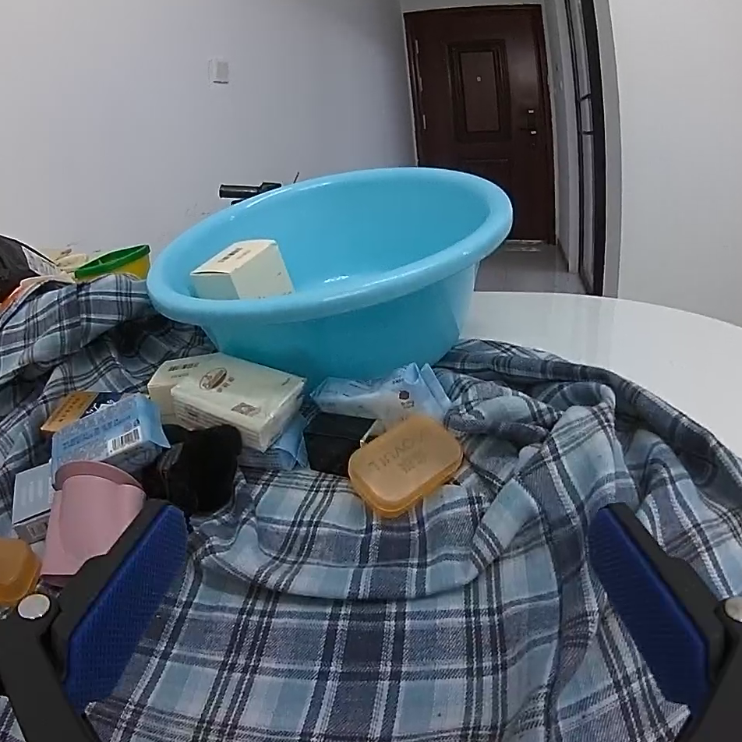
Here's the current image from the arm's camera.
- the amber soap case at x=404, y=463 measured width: 44 mm.
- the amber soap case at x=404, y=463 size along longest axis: 64 mm.
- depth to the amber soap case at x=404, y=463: 255 mm.
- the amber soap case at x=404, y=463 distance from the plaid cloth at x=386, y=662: 110 mm.
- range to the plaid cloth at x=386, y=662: 170 mm.
